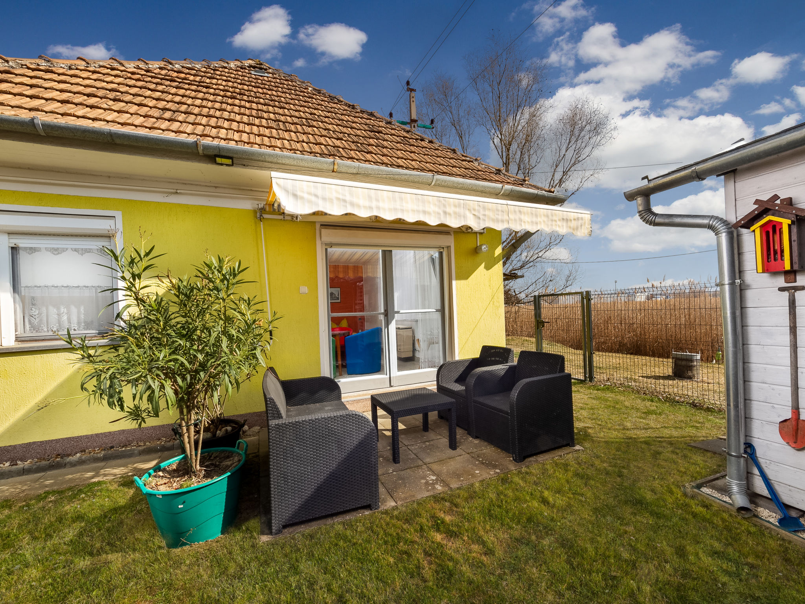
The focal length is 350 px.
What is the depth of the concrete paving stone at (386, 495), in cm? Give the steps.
Edge pixels: (379, 481), (395, 506)
Actual span ≈ 30.5 cm
Span in pixels = √((395 - 379)² + (506 - 481)²) = 30 px
Distance = focal length × actual span / span in pixels = 350 × 30.5 / 30 = 355.8 cm
